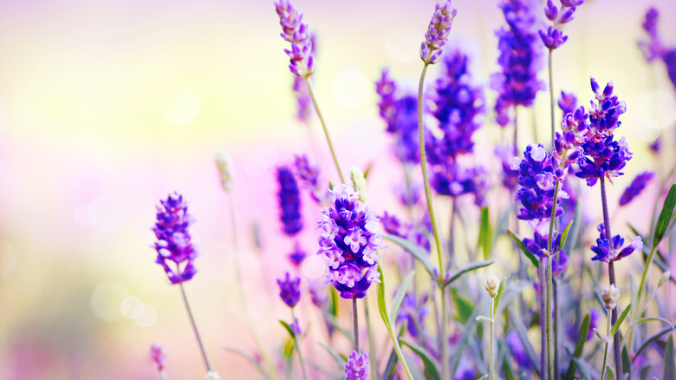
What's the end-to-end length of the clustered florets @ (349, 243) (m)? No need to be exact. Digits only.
0.04
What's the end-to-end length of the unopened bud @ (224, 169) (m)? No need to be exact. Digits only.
0.02
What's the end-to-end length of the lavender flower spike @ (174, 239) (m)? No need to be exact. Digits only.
0.03
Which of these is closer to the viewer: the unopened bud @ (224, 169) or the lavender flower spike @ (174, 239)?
lavender flower spike
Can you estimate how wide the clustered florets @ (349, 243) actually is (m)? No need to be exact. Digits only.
0.02
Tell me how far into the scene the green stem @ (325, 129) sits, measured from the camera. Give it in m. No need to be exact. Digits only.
0.23
